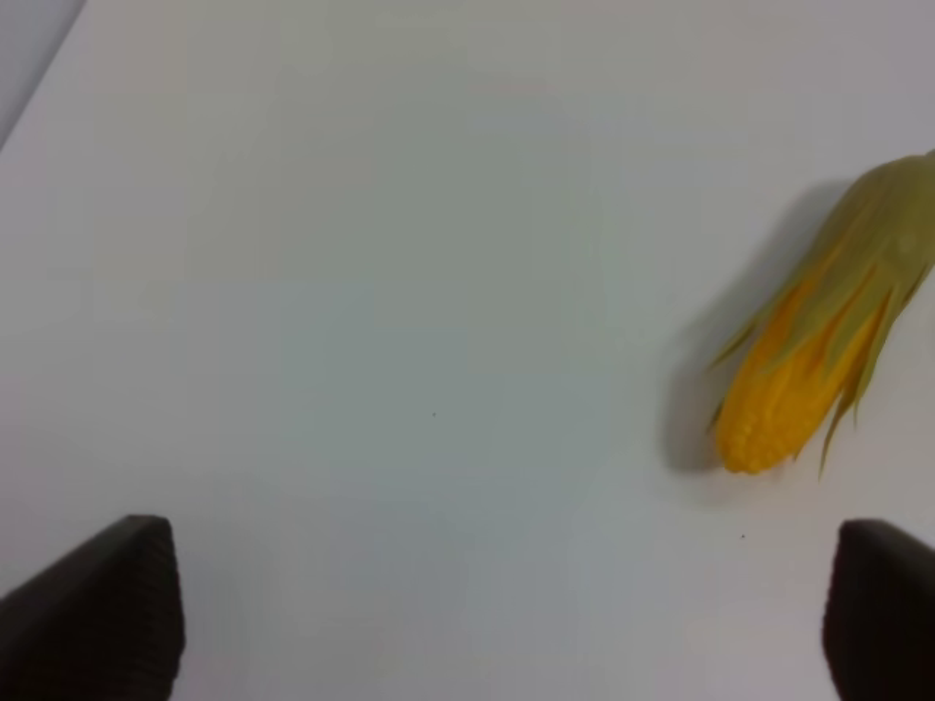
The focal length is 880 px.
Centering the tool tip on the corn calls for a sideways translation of 13.9 cm right.
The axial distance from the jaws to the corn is 23.1 cm.
